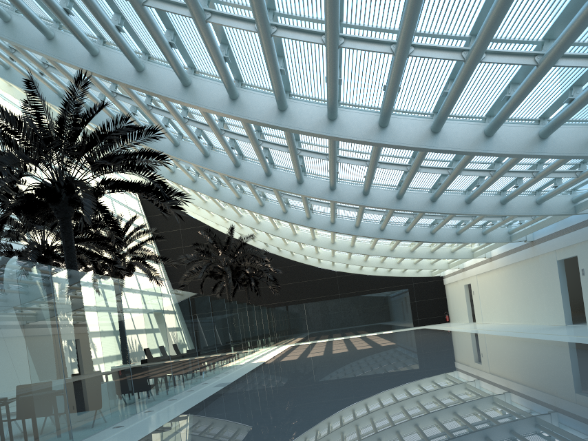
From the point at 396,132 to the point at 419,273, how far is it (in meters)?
30.7

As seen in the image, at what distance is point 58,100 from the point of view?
18680mm

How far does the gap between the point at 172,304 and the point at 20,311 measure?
24.8 feet

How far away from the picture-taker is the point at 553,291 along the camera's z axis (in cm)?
2146

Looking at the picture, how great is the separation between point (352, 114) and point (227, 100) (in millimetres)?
2369

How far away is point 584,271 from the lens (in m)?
18.8

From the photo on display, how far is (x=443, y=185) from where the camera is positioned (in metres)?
15.6

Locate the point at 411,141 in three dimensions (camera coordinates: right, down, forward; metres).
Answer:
(2.16, -1.41, 11.54)

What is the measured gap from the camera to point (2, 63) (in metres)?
18.6

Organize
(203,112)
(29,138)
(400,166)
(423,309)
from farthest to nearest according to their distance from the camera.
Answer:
1. (423,309)
2. (400,166)
3. (203,112)
4. (29,138)

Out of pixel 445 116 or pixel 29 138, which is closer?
pixel 445 116

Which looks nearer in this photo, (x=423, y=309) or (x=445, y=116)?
(x=445, y=116)

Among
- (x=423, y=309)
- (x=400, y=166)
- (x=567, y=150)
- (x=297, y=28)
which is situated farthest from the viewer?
(x=423, y=309)

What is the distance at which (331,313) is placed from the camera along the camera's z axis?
40339 millimetres

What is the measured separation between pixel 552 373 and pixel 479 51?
5.05 meters

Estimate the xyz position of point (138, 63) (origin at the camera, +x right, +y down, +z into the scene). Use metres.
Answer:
(-2.91, -2.88, 11.82)

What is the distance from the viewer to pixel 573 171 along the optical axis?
1435 centimetres

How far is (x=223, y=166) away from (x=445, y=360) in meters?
8.41

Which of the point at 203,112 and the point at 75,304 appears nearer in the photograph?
the point at 75,304

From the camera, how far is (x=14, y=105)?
27881 mm

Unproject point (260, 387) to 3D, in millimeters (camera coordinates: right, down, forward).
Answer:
(-772, 3850, 13519)

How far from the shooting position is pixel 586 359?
424 inches

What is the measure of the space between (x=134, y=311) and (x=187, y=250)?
31246 millimetres
